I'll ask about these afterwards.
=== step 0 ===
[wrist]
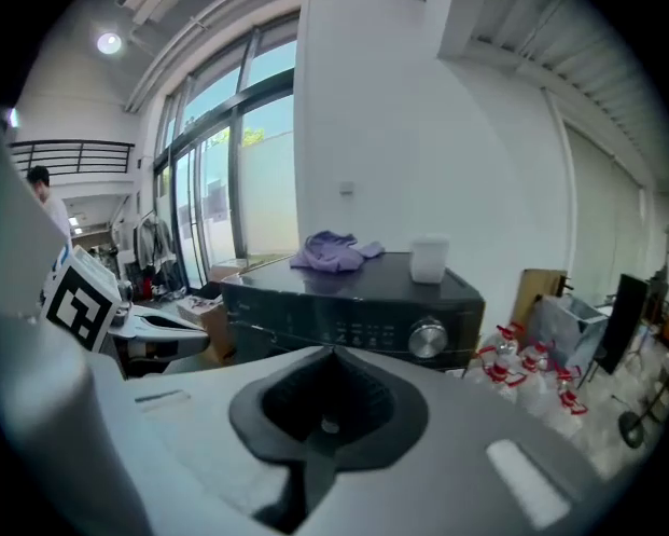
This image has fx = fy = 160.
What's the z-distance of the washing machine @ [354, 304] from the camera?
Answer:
about 25.3 centimeters
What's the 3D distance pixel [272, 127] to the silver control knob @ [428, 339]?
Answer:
about 197.6 centimeters
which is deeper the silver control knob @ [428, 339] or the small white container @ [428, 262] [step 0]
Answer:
the small white container
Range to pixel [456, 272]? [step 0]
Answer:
about 92.5 centimeters
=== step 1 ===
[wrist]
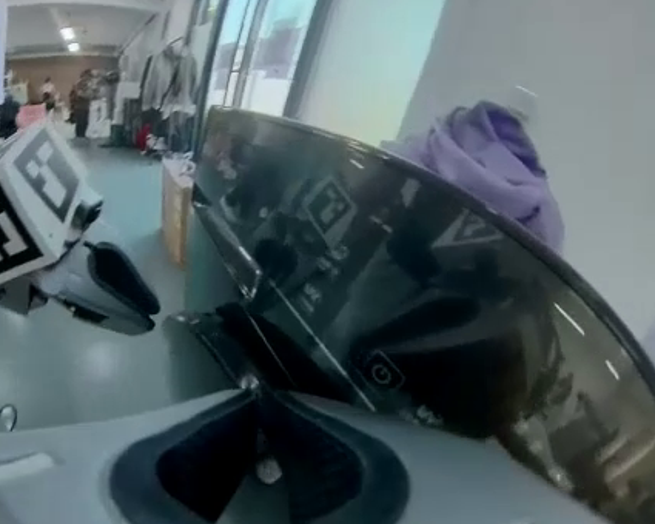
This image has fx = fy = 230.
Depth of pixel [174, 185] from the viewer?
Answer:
about 90.1 centimeters
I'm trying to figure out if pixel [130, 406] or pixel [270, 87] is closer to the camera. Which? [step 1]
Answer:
pixel [130, 406]
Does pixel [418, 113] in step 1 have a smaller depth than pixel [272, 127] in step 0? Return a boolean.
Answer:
true
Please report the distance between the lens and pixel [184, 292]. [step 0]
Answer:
about 220.5 centimeters
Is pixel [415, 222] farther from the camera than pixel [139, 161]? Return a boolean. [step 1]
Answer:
false
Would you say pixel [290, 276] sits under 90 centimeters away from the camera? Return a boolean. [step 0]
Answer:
true
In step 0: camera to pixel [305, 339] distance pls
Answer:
about 29.8 centimeters
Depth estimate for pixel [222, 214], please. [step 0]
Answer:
about 165.5 centimeters
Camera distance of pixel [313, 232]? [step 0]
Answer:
about 112.3 centimeters
